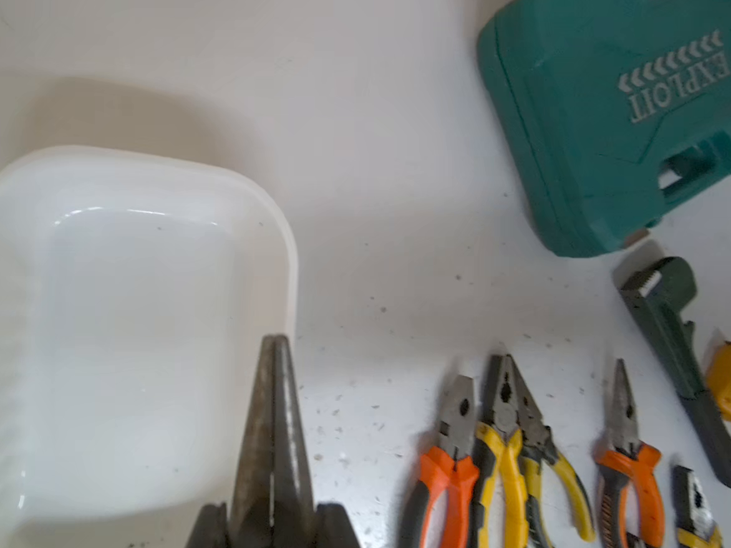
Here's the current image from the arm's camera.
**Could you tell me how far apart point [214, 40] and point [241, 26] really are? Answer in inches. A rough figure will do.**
1 in.

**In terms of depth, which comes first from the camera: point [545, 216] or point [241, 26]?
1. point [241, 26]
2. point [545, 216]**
1

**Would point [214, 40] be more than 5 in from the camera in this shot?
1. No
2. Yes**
2

